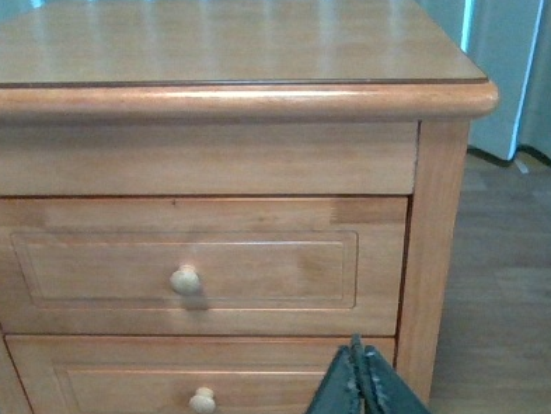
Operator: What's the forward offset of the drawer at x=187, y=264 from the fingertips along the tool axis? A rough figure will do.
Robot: 0.33 m.
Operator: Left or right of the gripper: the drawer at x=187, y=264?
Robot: Left.
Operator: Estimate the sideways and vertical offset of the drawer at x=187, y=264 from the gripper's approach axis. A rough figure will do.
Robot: Left 0.10 m; down 0.19 m.
